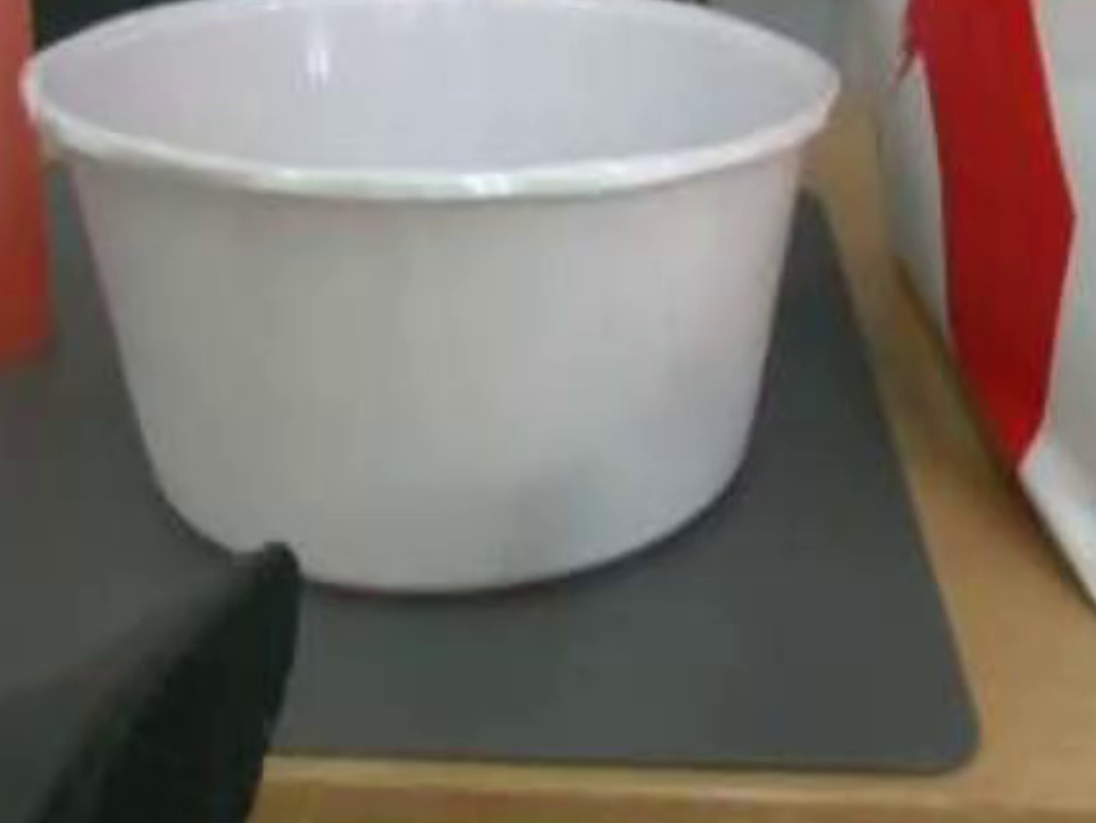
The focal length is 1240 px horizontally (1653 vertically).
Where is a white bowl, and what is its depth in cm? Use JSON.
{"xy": [440, 238], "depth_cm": 28.2}
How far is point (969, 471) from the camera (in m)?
0.404
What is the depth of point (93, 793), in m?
0.085
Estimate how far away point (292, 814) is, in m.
0.275
